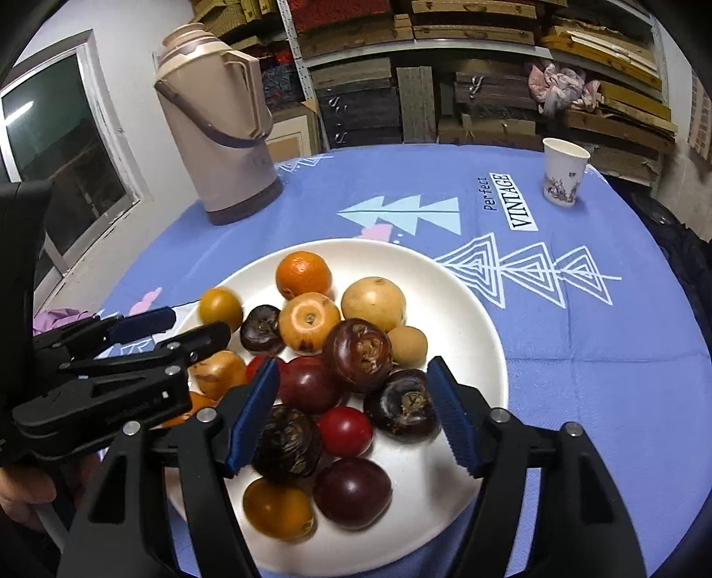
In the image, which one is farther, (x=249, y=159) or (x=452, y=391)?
(x=249, y=159)

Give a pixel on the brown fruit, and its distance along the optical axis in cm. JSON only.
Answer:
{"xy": [358, 354], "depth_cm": 14.5}

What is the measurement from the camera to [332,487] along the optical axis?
0.104 metres

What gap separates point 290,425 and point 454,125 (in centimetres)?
140.8

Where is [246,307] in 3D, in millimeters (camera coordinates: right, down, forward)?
(-99, 14, 243)

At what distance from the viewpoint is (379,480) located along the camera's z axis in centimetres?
10.7

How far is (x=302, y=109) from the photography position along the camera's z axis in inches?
42.20

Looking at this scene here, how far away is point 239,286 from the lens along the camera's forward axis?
245 mm

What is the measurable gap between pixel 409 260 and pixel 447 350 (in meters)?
0.078

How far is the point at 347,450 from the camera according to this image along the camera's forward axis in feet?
0.408

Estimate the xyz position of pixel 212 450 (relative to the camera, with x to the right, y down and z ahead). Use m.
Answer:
(-0.040, 0.045, 0.062)

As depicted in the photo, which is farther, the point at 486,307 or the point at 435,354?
the point at 486,307

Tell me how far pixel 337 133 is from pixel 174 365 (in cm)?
140.1

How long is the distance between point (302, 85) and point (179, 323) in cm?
132.2

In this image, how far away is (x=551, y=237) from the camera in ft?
0.804

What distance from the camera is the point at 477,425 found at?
0.071 metres

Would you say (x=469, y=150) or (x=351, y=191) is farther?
(x=469, y=150)

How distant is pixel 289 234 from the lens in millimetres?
350
